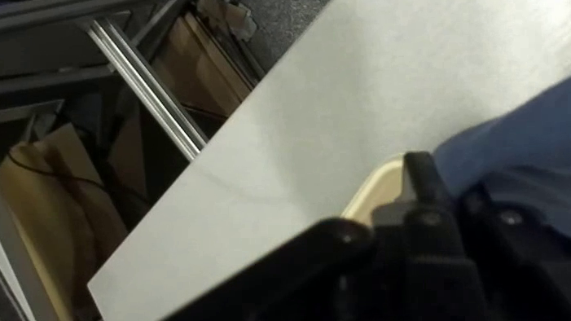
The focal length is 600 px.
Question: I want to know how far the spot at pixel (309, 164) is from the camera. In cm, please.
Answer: 40.2 cm

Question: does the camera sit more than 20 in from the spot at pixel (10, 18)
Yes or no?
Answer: Yes

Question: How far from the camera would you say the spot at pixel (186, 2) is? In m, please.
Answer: 1.546 m

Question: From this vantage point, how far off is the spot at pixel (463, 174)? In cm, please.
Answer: 15.1 cm

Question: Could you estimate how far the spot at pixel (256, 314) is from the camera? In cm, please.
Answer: 9.9 cm

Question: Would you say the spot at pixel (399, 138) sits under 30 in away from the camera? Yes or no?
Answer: Yes

